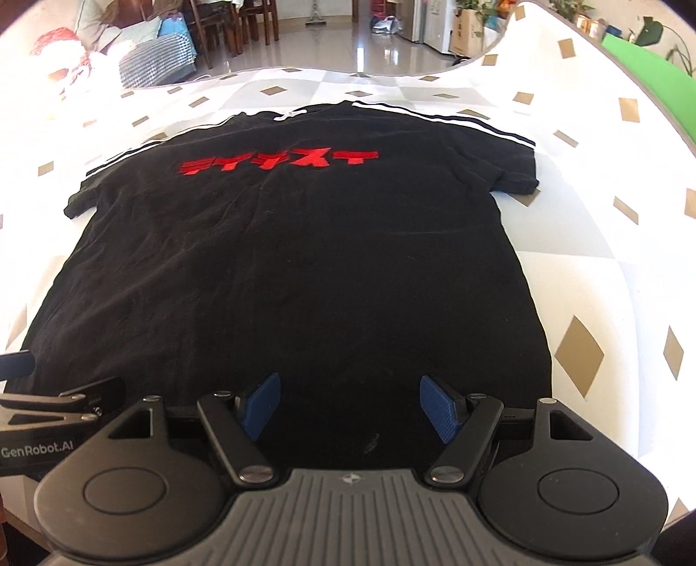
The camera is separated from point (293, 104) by 19 in.
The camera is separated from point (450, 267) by 8 in.
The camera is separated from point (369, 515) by 2 in.
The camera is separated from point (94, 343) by 7 in.
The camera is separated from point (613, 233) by 10 in.
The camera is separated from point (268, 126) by 13 in.
